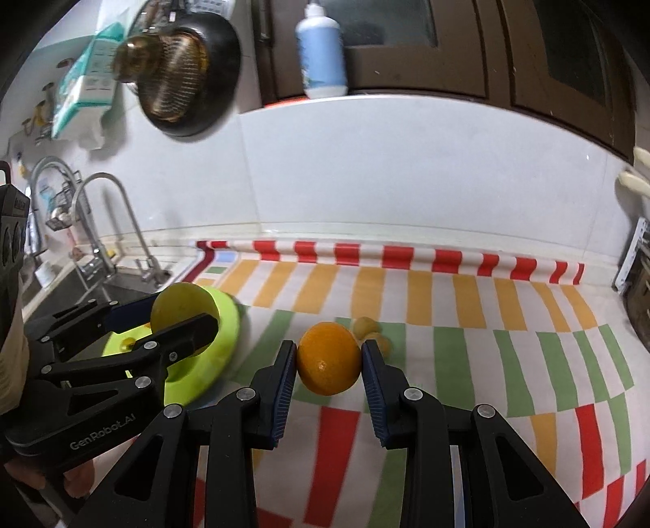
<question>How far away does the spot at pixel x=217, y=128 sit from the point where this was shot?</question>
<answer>313 millimeters</answer>
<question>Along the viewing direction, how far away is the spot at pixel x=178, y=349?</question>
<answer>108 millimeters</answer>
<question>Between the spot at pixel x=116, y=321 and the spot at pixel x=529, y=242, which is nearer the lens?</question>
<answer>the spot at pixel x=116, y=321</answer>
